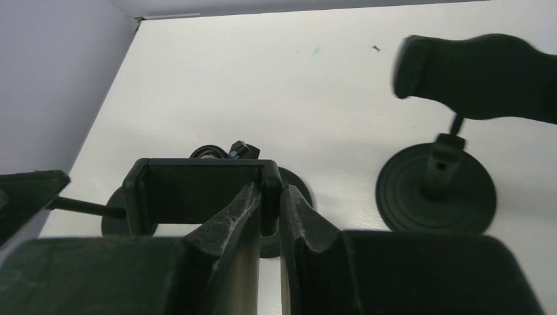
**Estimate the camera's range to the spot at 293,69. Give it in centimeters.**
roughly 42.6 centimeters

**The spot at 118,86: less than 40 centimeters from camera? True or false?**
false

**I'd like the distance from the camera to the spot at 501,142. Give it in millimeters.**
roughly 291 millimeters

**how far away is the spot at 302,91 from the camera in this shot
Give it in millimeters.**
roughly 407 millimeters

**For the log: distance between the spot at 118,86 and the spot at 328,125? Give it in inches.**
roughly 18.3 inches

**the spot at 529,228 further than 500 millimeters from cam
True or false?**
false

